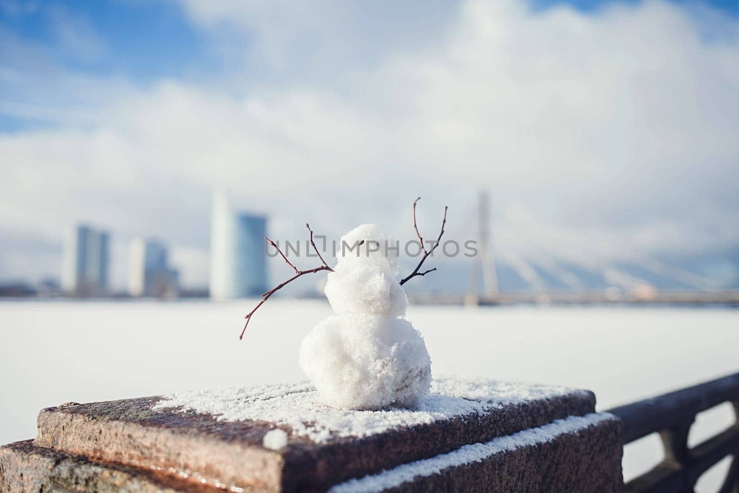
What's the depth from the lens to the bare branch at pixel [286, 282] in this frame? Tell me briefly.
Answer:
91.3 cm, roughly.
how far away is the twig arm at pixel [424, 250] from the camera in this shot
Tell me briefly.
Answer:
About 95.1 cm.
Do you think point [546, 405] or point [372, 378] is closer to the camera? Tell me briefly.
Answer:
It's point [372, 378].
